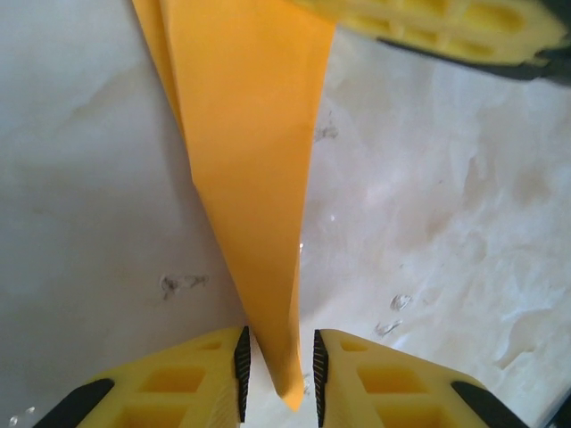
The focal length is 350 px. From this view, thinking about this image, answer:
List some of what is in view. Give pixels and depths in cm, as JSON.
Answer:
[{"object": "table", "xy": [446, 222], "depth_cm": 13.3}]

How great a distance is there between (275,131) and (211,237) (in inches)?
1.23

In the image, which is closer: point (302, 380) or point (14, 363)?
point (14, 363)

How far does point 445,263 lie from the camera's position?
137 millimetres

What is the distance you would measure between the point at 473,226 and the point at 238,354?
4.35 inches

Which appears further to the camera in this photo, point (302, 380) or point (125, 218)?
point (302, 380)

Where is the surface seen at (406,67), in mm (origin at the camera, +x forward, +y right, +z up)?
(110, 40, 47)

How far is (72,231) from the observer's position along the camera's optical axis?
75mm

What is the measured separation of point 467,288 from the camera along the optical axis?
0.15 metres

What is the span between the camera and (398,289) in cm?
12.7

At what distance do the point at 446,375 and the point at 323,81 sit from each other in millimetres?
75

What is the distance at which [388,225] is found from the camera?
0.12 meters

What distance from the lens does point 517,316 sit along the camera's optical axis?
0.17m

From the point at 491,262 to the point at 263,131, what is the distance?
0.12 m

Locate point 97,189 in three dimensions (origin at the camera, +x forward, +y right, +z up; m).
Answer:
(0.076, -0.040, 0.006)

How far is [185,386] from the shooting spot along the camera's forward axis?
0.236 feet

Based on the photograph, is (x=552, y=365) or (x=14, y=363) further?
(x=552, y=365)

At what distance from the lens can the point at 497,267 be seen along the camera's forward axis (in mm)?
155
